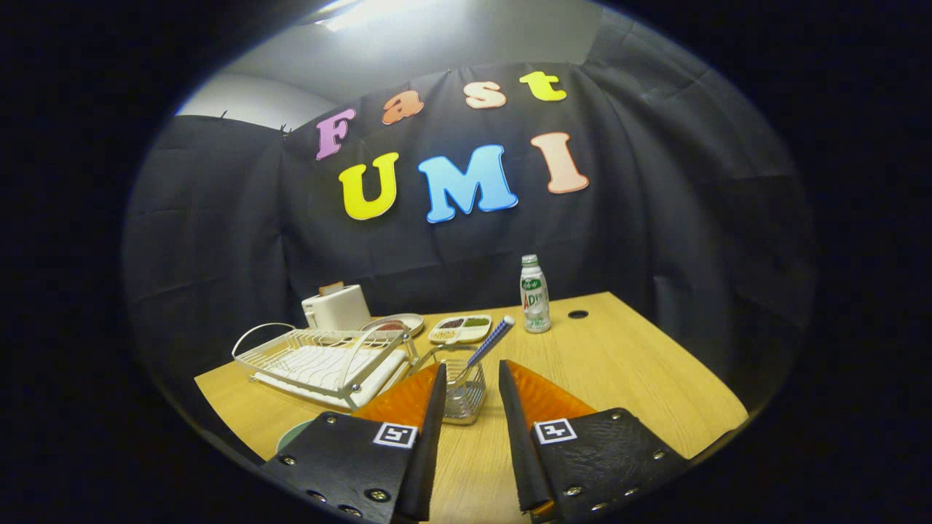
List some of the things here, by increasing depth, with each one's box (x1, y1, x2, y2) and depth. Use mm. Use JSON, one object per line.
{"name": "white plastic bottle", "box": [520, 254, 551, 333], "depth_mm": 484}
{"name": "divided white plate", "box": [428, 314, 492, 344], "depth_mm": 560}
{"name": "white toaster", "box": [301, 285, 372, 331], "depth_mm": 652}
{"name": "round plate", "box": [360, 313, 424, 336], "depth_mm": 700}
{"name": "colorful foam letter", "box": [463, 82, 506, 108], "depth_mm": 744}
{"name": "colorful foam letter", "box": [530, 132, 589, 194], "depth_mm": 746}
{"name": "colorful foam letter", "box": [418, 145, 518, 223], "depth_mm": 792}
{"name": "colorful foam letter", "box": [382, 90, 424, 125], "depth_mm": 796}
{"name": "colorful foam letter", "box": [316, 108, 356, 160], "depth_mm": 852}
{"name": "colorful foam letter", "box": [338, 152, 399, 221], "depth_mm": 886}

